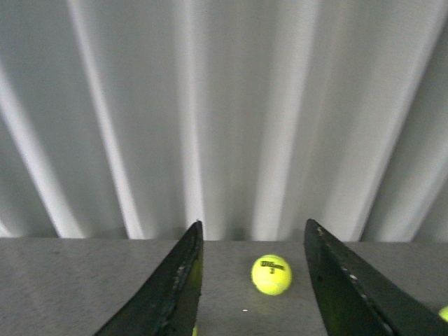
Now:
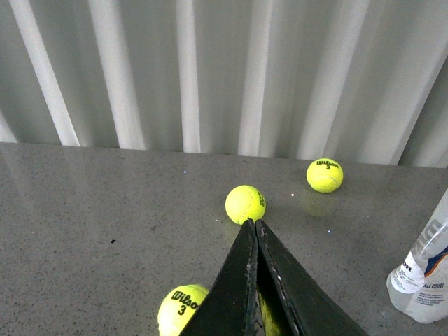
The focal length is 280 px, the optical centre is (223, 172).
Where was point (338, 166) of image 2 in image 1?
[284, 267]
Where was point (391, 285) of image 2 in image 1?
out of view
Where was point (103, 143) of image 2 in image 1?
[41, 229]
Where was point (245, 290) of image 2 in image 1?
on the gripper
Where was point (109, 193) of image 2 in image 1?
[27, 312]
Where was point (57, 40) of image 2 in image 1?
out of view
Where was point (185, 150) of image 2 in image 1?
[129, 236]
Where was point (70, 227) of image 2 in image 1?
out of view
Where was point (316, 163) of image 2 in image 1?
[259, 264]
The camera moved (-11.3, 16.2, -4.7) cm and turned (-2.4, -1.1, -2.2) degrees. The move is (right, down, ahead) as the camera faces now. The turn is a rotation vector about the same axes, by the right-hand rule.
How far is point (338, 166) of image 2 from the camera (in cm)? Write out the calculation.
Match in image 1: (284, 267)
Lens distortion: small
With the camera's turn undone = (284, 267) rotated by (2.4, 1.1, 2.2) degrees = (285, 257)
Disparity in y = 257 − 166 = 91 px
Pixels from centre = 257 − 172 = 85 px
Depth = (focal length × move down − pixels from centre × move ahead) ÷ disparity = (280 × 16.2 − 85 × (-4.7)) ÷ 91 = (4536 − (-399.5)) ÷ 91 = 4935.5 ÷ 91 = 54.2 cm
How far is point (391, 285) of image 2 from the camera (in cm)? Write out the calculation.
Match in image 1: out of view, so can't triangulate
Estimated depth ≈ 35.9 cm
